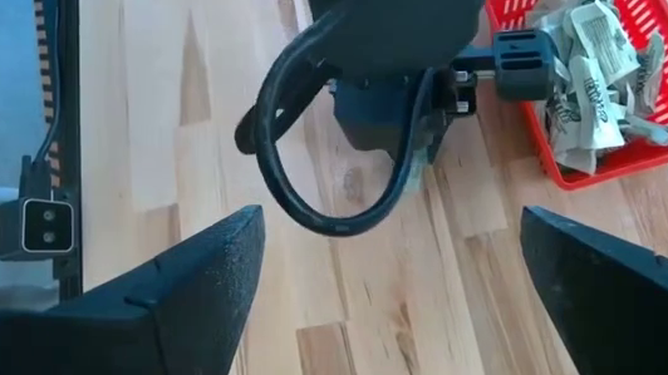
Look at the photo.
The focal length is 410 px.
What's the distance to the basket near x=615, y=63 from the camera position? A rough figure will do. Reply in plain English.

The photo places the basket near x=615, y=63 at a depth of 27 cm.

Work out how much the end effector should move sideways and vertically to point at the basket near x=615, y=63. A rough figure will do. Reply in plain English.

In the wrist camera view, aligning the jaws with the basket near x=615, y=63 takes a move of 16 cm to the right and 2 cm up.

